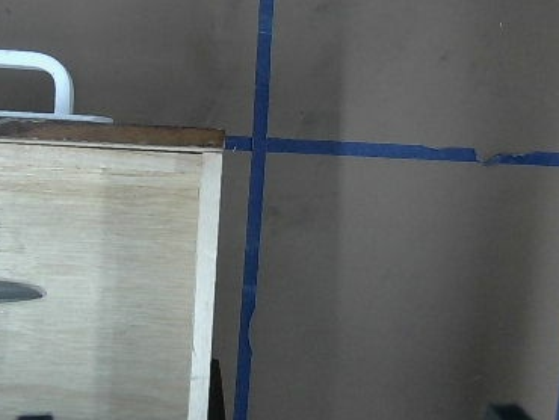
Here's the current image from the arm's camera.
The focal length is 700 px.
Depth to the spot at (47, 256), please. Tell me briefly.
Around 14.8 inches.

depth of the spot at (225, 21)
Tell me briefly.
The camera is 18.6 inches from the spot at (225, 21).

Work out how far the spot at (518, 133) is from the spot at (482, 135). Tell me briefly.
Around 1.0 inches, point to point.

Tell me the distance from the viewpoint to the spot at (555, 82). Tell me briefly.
Somewhere near 19.9 inches.

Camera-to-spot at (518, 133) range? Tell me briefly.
20.1 inches or so.

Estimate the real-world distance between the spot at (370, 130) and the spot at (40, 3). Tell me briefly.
Just about 9.6 inches.

